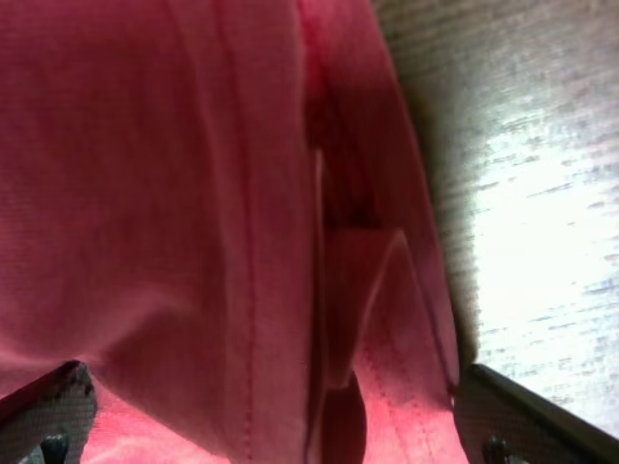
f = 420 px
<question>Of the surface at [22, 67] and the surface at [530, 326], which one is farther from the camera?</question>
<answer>the surface at [530, 326]</answer>
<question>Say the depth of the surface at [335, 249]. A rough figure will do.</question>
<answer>8 centimetres</answer>
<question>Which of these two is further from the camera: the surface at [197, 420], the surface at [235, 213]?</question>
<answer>the surface at [197, 420]</answer>
